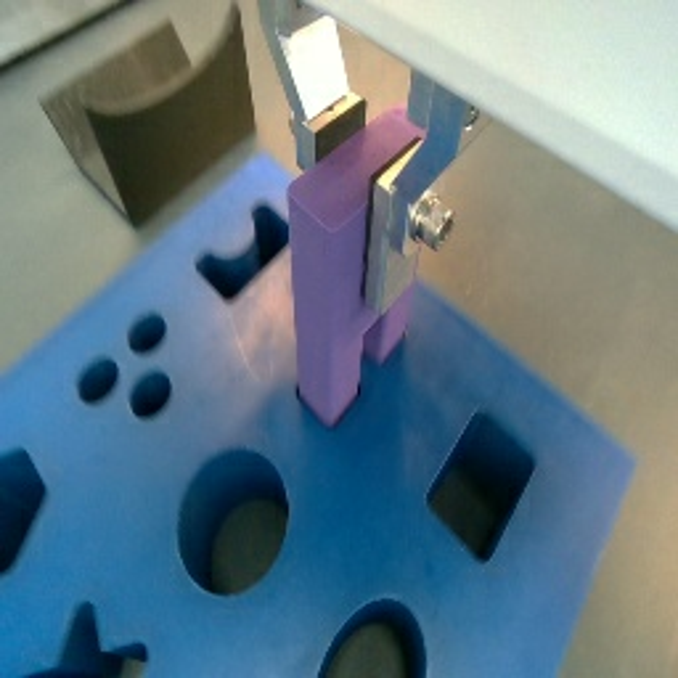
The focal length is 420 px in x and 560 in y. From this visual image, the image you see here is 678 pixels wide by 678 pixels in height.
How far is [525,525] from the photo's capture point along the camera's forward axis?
0.157 metres

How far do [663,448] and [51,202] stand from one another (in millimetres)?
419

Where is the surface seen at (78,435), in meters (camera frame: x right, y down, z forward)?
(-0.108, 0.030, 0.176)

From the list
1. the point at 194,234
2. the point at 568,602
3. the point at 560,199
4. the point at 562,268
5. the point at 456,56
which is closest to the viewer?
the point at 456,56

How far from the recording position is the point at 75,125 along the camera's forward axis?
1.044 feet

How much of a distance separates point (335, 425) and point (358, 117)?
0.298 feet

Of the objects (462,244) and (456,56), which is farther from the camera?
(462,244)

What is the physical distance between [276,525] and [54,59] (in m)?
0.410

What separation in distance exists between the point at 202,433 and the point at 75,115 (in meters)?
0.257

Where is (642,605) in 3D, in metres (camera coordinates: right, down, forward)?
(0.143, 0.091, 0.190)

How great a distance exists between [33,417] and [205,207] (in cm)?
11.5

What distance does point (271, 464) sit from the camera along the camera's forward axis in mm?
170

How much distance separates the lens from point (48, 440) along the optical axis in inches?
6.87

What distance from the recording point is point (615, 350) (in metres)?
0.249

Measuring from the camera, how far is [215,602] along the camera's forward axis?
0.147 m

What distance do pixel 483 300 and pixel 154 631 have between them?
0.729ft

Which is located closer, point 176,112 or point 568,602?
point 568,602

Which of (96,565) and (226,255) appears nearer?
(96,565)

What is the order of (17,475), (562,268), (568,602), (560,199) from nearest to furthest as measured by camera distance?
1. (568,602)
2. (17,475)
3. (562,268)
4. (560,199)

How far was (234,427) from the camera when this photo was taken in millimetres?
176

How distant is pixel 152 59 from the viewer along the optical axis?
1.127 feet

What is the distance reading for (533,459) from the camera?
169 mm

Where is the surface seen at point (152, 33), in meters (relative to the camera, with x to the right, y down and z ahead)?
(-0.149, -0.193, 0.342)
